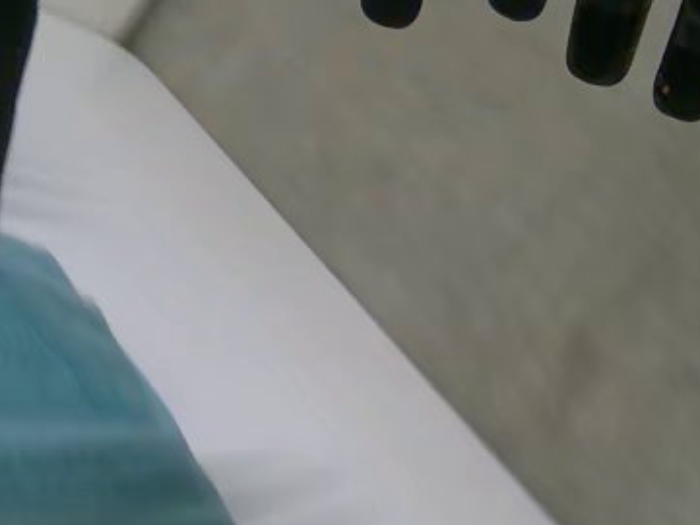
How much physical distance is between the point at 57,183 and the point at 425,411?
0.31 m

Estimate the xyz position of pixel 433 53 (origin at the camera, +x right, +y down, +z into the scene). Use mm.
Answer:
(73, -184, 676)

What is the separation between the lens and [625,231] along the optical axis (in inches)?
22.73

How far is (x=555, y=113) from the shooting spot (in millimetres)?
614

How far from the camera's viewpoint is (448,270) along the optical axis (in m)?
0.65

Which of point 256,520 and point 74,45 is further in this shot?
point 74,45

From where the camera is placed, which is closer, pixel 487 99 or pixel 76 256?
pixel 76 256

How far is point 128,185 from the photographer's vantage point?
0.57m

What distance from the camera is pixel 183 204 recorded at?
0.61 meters

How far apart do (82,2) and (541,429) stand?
2.028 feet

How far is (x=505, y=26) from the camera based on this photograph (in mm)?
644

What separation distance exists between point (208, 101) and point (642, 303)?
480 mm

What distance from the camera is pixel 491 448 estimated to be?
612 mm

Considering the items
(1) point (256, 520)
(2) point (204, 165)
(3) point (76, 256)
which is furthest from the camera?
(2) point (204, 165)

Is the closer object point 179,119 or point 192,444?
point 192,444

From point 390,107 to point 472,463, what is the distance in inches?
12.64

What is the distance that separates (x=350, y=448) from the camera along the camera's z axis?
0.47 meters

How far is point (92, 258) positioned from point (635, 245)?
1.267ft

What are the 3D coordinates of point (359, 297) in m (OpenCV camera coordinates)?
(0.009, 0.032, 0.688)

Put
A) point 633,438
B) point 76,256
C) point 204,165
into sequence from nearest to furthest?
point 76,256 < point 633,438 < point 204,165

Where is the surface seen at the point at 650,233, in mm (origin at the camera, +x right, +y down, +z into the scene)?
(225, -22, 568)

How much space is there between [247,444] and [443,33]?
425 mm

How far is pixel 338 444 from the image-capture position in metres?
0.46
